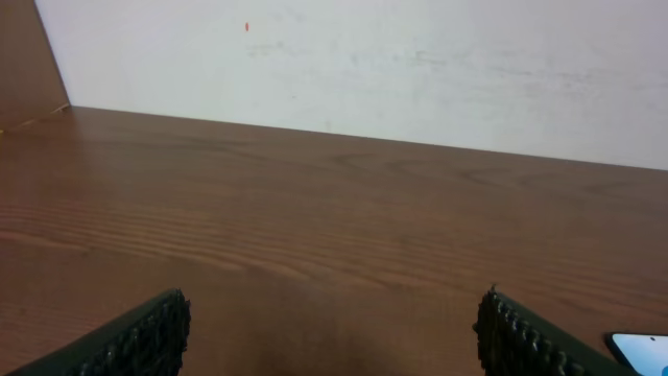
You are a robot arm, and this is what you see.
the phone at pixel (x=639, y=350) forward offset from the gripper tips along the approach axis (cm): 11.6
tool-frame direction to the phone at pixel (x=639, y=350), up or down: down
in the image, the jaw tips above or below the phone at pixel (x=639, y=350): above
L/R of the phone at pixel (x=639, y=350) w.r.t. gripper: right
